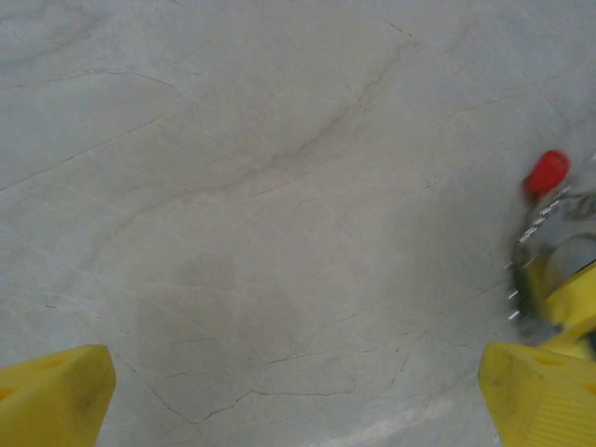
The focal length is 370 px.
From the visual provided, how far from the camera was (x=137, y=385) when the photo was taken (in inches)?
7.53

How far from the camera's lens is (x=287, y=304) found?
8.45 inches

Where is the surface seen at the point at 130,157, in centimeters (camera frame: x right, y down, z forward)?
(-9.1, -3.8, 20.5)

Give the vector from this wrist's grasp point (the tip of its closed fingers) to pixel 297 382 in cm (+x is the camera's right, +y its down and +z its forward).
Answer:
(0.2, 5.6, 11.7)

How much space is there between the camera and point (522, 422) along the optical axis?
0.256ft

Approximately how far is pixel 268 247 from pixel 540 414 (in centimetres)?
15.9

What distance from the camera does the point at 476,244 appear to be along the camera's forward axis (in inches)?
9.80

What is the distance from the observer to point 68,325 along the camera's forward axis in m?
0.188

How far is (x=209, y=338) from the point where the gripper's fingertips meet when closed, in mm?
123

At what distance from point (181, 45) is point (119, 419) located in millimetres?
214

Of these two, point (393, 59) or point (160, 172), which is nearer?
point (160, 172)

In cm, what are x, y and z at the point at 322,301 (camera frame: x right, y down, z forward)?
(1.8, 4.6, 22.0)

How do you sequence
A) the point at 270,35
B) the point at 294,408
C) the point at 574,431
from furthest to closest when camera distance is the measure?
the point at 270,35 > the point at 294,408 > the point at 574,431

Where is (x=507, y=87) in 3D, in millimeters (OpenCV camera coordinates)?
(162, -104, 273)

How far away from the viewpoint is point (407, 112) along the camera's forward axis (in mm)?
250

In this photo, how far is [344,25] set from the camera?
248 millimetres

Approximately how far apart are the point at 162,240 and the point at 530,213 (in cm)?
25.3

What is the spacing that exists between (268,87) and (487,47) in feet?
0.573

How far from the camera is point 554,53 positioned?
0.946 ft

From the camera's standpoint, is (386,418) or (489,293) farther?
(489,293)

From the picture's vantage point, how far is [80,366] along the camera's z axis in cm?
8.1

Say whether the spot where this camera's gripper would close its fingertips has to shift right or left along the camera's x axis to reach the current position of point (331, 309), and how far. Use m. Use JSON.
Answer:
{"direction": "right", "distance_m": 0.022}

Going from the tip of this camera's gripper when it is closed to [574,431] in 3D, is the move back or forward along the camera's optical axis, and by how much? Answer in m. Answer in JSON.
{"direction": "back", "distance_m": 0.029}

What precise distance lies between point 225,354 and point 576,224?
10.46 inches

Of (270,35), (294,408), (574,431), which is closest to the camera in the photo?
(574,431)

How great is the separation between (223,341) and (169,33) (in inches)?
7.31

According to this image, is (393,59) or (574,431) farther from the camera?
(393,59)
